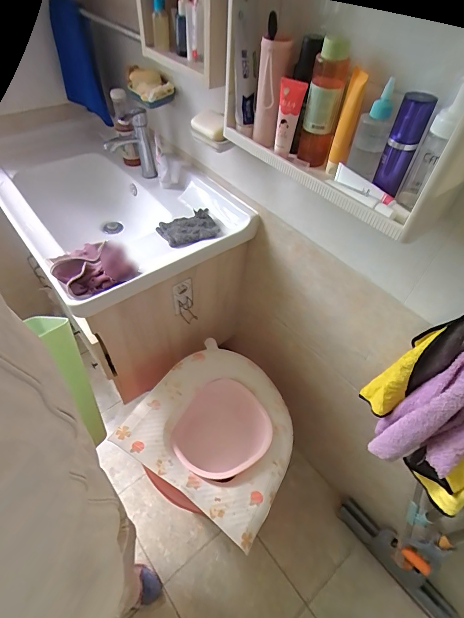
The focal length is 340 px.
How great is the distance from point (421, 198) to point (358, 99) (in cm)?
16.7

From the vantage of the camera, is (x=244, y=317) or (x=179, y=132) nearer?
(x=179, y=132)

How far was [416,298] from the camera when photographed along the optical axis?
22.41 inches

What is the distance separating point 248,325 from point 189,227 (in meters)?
0.388

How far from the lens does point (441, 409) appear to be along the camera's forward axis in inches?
20.56

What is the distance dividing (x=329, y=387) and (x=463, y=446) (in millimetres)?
382

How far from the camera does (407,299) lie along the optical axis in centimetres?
58.4

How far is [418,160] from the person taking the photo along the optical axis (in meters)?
0.438

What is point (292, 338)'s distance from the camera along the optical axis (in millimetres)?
957

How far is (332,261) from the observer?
691 mm

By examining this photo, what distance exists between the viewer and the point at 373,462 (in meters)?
0.912

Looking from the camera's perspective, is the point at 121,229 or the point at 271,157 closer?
the point at 271,157

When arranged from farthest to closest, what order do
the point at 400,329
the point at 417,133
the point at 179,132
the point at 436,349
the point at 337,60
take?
the point at 179,132
the point at 400,329
the point at 436,349
the point at 337,60
the point at 417,133

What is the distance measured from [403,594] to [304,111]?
124.3cm

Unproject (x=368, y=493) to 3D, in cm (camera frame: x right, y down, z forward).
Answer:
(40.1, 54.3, 99.5)

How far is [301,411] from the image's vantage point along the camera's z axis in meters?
1.105

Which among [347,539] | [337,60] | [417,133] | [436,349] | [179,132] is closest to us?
[417,133]

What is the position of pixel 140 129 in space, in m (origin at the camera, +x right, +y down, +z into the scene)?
(-0.245, -0.484, 0.908)

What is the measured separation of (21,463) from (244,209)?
29.86 inches

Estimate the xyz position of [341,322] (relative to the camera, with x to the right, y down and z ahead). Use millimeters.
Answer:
(240, 30, 742)

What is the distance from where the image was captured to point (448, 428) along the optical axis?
1.838 feet

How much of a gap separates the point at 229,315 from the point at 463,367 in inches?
26.98
